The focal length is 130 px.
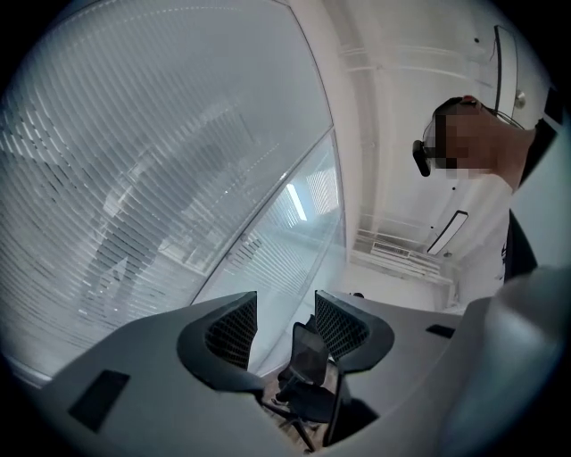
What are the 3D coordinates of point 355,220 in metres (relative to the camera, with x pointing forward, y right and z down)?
(2.653, 1.467, -0.129)

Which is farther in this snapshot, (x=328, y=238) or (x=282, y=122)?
(x=328, y=238)

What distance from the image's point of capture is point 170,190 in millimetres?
304

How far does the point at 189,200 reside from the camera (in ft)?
1.16

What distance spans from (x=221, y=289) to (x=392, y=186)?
271.2 cm

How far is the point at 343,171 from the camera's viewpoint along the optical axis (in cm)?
130.0

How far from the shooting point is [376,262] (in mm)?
3013

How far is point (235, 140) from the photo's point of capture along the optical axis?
1.353ft

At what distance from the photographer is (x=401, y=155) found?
1456 millimetres

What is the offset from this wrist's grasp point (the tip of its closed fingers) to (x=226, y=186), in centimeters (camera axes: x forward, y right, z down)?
(32.6, -21.5, -19.6)

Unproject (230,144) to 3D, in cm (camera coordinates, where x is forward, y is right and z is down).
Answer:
(40.4, -19.0, -28.6)

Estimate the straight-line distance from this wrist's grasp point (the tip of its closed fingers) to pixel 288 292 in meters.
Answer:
0.99

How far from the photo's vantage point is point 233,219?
1.591 feet

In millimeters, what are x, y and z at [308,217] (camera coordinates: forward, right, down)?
(933, 157, -68)

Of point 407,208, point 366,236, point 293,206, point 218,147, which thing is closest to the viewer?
point 218,147

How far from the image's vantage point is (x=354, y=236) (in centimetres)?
309.8

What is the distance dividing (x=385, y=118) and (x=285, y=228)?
1.97 metres

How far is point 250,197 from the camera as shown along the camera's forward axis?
52.3 centimetres

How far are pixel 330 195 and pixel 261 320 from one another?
1.15m

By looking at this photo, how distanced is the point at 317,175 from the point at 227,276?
822 mm

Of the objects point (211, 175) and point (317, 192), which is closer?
point (211, 175)

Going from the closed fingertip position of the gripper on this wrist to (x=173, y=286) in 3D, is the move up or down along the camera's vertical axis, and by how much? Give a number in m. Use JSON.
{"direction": "down", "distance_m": 0.141}

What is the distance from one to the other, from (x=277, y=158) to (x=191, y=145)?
14.53 inches

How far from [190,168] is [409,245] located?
3899 mm

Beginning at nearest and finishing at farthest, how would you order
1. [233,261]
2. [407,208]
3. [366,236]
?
1. [233,261]
2. [407,208]
3. [366,236]

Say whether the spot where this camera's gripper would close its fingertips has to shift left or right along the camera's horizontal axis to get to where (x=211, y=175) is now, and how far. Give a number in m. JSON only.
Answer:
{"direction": "left", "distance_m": 0.248}

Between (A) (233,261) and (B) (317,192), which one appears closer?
(A) (233,261)
